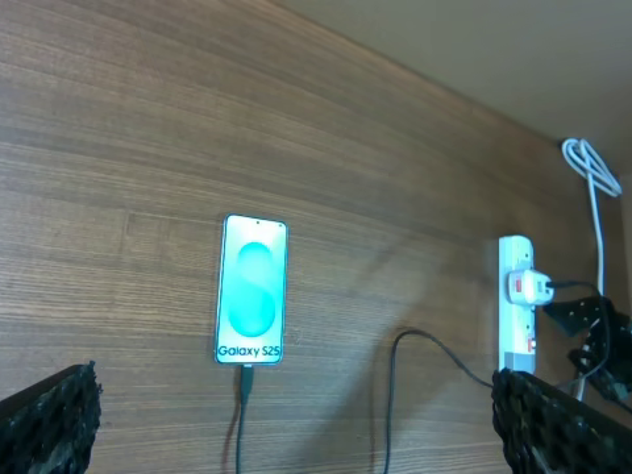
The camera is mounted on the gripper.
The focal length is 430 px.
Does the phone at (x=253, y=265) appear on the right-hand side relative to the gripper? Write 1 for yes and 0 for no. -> 0
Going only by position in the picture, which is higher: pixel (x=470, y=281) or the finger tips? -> pixel (x=470, y=281)
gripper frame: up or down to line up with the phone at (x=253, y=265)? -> down
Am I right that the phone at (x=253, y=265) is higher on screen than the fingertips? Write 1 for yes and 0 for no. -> 1
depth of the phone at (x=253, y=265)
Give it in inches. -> 17.1 inches
